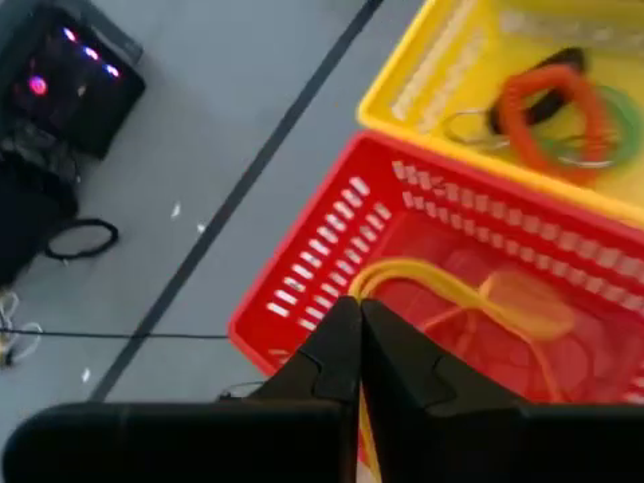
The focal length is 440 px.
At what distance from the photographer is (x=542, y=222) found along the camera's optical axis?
0.16 meters

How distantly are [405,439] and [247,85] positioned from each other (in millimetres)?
1920

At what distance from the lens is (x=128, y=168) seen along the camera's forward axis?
2.00 metres

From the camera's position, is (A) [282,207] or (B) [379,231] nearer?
(B) [379,231]

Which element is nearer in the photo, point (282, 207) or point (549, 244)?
point (549, 244)

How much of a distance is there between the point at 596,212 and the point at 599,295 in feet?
0.16

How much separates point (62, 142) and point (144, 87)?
18.76 inches

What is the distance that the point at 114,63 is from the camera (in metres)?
2.09

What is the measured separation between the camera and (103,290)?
176.9 cm

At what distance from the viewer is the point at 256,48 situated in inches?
74.18

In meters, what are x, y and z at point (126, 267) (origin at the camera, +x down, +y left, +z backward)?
(0.107, 0.795, -1.758)

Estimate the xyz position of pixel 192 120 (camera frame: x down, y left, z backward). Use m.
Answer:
(-0.536, 0.572, -1.915)

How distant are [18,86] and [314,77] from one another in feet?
4.25

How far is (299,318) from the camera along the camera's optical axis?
217mm

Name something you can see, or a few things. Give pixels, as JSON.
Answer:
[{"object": "yellow rubber band", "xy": [451, 287]}]

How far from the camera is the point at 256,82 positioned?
1.81 meters

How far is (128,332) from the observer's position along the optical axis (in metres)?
1.63

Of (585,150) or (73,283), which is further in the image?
(73,283)
